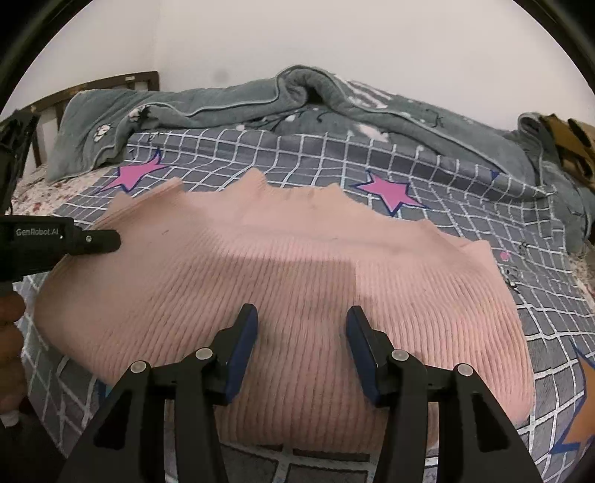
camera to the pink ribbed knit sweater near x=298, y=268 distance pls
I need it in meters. Maybe 0.148 m.
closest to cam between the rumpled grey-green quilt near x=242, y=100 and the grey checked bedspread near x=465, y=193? It looks like the grey checked bedspread is nearer.
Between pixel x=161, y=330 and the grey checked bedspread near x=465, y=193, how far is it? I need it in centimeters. ~50.6 cm
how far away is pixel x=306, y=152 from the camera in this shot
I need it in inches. Close to 15.5 in.
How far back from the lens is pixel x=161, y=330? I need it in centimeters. It's about 10.2 cm away.
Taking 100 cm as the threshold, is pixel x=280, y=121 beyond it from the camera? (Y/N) N.
